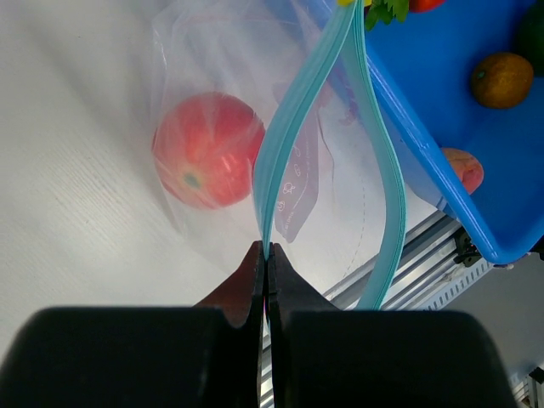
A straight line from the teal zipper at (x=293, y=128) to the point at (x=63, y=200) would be 9.5 inches long.
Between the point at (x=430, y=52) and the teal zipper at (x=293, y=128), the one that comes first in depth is the teal zipper at (x=293, y=128).
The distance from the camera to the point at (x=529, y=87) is 14.2 inches.
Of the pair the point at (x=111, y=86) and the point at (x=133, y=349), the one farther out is the point at (x=111, y=86).
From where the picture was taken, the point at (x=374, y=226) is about 16.2 inches away.
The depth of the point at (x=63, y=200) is 10.8 inches.
